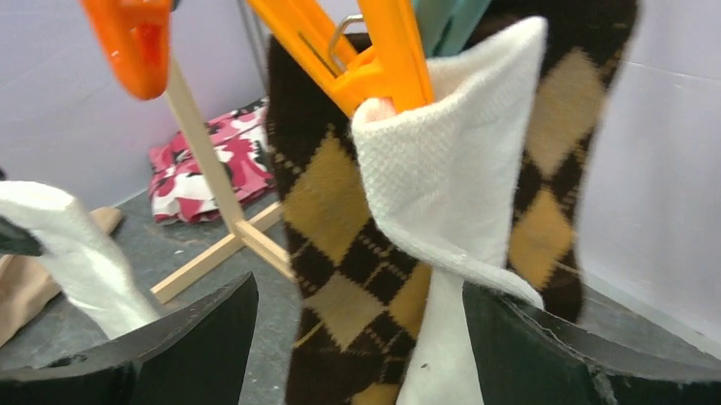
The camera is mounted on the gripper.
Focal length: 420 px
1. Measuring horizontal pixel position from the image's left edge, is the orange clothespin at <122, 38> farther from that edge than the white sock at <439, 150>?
No.
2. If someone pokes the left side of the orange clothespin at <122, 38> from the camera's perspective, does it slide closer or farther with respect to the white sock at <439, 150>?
Closer.
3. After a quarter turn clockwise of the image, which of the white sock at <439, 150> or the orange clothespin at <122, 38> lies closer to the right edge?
The orange clothespin.
